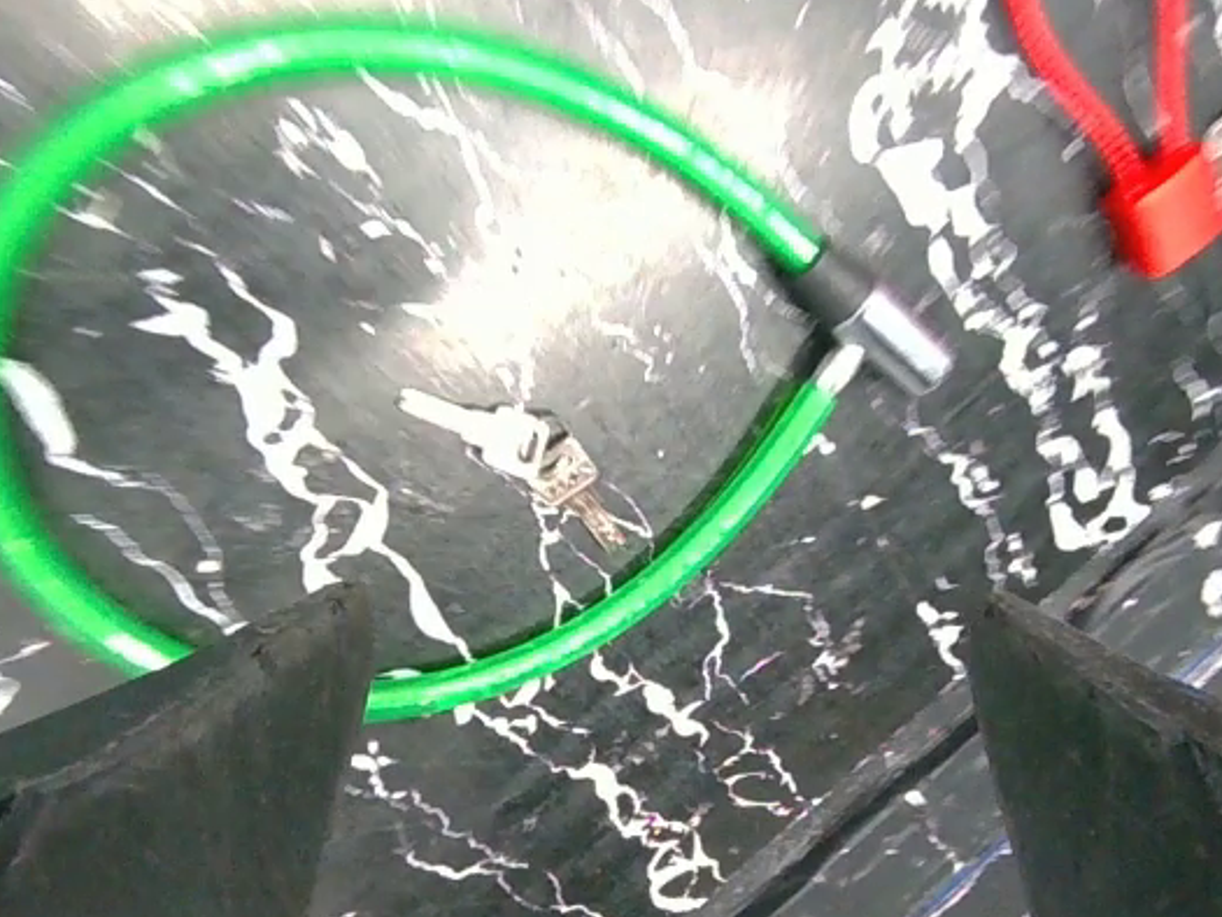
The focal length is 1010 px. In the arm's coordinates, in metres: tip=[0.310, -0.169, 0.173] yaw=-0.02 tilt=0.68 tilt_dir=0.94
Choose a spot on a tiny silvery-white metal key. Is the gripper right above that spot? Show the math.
Tiny silvery-white metal key: at (506, 431)
Going straight down, the gripper lands at: (447, 392)
Error right in the image ~ 0.016 m
Error up in the image ~ -0.013 m
Image right, in the arm's axes = (cos(yaw), sin(yaw)) = (cos(-0.02), sin(-0.02)) = (1.000, -0.020)
Image up, in the arm's axes = (-sin(yaw), cos(yaw)) = (0.020, 1.000)
Move = error right * image right + error up * image up = 0.016 * (1.000, -0.020) + (-0.013) * (0.020, 1.000) = (0.016, -0.013) m
New position = tip + move = (0.310, -0.169) + (0.016, -0.013) = (0.326, -0.182) m
Length of the move = sqrt(0.016**2 + (-0.013)**2) = 0.021 m
Lined up (within 0.02 m)? 0.021 >= 0.02, so no
